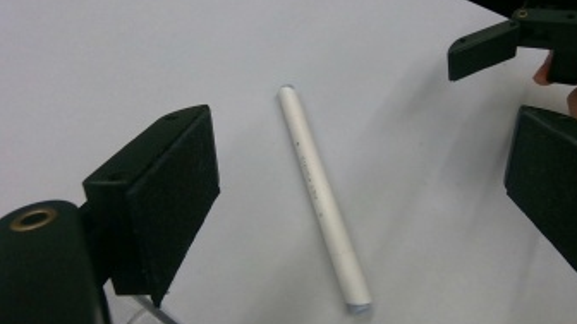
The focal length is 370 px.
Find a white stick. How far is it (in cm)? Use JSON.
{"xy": [344, 258], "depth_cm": 19.2}
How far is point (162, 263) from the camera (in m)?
0.075
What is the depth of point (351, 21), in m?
0.316
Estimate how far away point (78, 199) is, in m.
0.205
